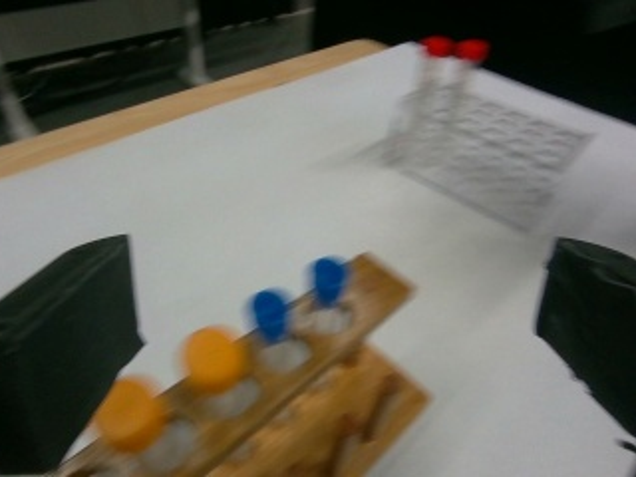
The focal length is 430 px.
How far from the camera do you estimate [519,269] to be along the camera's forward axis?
1.187ft

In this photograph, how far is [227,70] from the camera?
2035 millimetres

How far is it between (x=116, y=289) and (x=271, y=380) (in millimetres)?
112

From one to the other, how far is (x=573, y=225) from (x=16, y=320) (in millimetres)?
450

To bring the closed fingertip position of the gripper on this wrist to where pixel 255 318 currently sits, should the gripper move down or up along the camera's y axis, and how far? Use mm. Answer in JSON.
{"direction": "down", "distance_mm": 22}

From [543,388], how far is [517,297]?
0.251ft

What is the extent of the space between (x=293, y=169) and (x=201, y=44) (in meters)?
2.15

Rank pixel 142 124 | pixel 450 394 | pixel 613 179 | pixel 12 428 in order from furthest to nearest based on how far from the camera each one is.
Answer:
pixel 142 124
pixel 613 179
pixel 450 394
pixel 12 428

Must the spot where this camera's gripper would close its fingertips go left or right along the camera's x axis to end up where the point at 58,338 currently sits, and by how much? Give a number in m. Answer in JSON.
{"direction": "left", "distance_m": 0.044}

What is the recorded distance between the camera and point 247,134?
48.4 cm

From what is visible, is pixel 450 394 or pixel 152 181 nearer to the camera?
pixel 450 394

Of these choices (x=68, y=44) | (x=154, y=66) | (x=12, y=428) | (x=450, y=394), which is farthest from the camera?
(x=154, y=66)

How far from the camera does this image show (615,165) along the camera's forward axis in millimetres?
493

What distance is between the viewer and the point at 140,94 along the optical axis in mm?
1810

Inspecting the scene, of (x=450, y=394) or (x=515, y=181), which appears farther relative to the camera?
(x=515, y=181)

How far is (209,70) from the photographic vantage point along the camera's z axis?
79.58 inches

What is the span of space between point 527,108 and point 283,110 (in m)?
0.33

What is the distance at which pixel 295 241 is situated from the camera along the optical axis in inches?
14.35

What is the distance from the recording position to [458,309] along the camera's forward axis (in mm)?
326

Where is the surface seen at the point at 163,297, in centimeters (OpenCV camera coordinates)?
(-11.3, 4.3, 31.0)

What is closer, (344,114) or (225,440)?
(225,440)

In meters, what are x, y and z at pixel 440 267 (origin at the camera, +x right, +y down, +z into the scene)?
(0.099, 0.023, 0.357)

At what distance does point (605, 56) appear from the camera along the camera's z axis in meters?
0.93

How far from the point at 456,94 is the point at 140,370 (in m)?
0.35

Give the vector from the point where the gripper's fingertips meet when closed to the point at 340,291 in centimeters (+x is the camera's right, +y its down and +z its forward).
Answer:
(0.5, 1.4, 6.3)

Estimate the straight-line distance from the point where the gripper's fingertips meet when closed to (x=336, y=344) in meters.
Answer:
0.09

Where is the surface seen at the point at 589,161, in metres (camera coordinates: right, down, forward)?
(0.303, -0.086, 0.496)
